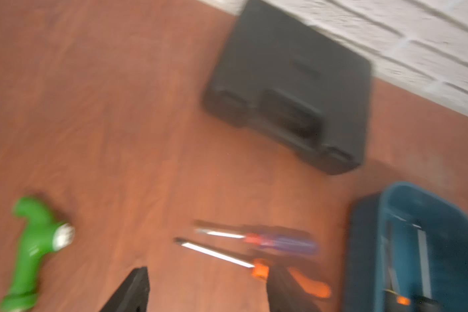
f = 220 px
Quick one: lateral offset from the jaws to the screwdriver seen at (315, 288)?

Roughly 13.0cm right for the screwdriver seen at (315, 288).

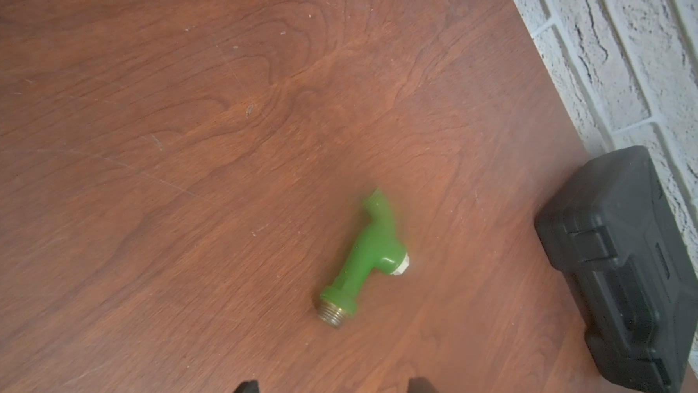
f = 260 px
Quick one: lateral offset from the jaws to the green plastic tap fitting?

Roughly 3.2cm right for the green plastic tap fitting.

